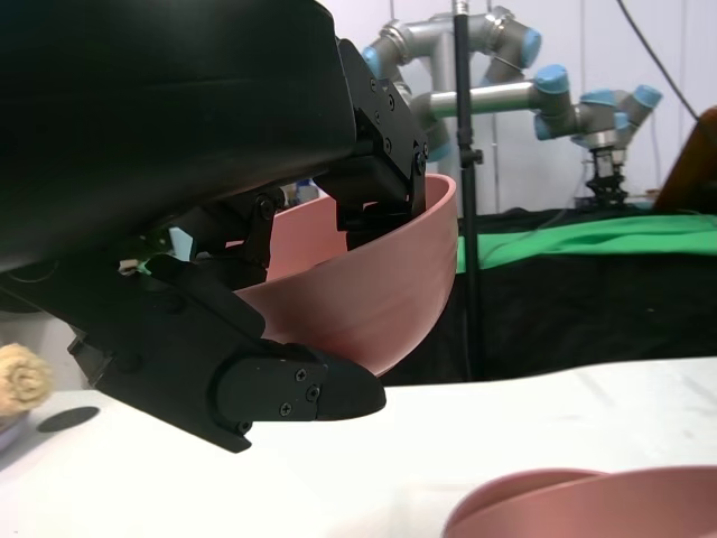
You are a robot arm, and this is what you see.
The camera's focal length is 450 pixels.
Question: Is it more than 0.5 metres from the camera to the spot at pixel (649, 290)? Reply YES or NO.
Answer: YES

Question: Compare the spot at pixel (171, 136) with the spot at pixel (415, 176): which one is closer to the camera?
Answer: The spot at pixel (171, 136) is in front.

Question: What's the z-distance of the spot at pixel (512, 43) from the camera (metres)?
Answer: The depth is 1.50 metres.

